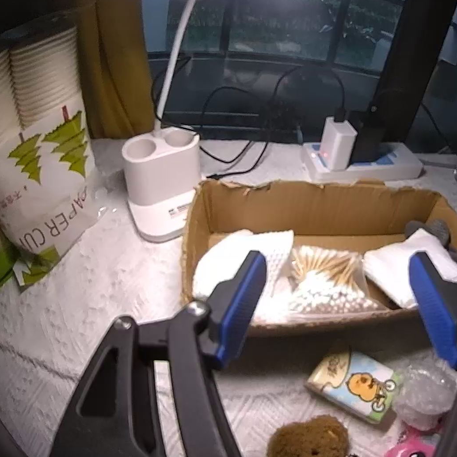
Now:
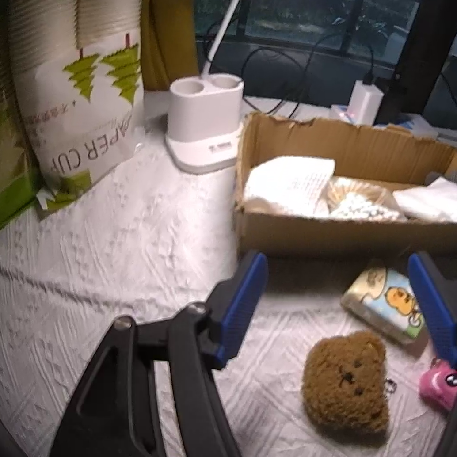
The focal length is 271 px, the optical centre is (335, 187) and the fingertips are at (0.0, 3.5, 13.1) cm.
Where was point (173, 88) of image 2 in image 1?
[124, 151]
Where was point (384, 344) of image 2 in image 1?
[347, 427]
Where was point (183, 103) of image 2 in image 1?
[136, 167]
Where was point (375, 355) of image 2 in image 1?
[333, 442]
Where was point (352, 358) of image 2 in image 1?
[309, 447]
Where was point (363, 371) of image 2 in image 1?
out of view
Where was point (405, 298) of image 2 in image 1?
[368, 384]
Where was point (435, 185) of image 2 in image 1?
[413, 242]
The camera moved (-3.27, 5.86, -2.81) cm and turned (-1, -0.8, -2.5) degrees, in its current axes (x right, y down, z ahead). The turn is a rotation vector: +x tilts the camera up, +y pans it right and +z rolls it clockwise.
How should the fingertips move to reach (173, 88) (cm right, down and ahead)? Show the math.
Match in image 1: (124, 151)
Lens distortion: too large to triangulate
Estimated depth ≈ 24.3 cm
Right of the camera ≈ -17.7 cm
Down from the camera ≈ -10.9 cm
Offset = (right, down, depth) - fingertips = (-17.7, -10.9, 24.3) - (0.0, 3.5, 13.1) = (-17.7, -14.4, 11.2) cm
Would the fingertips close on that exact spot? no
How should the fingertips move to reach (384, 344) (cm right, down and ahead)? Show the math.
Match in image 1: (347, 427)
Lens distortion: too large to triangulate
Estimated depth ≈ 18.3 cm
Right of the camera ≈ 3.9 cm
Down from the camera ≈ 12.2 cm
Offset = (right, down, depth) - fingertips = (3.9, 12.2, 18.3) - (0.0, 3.5, 13.1) = (3.9, 8.7, 5.2) cm
Would the fingertips close on that exact spot? no
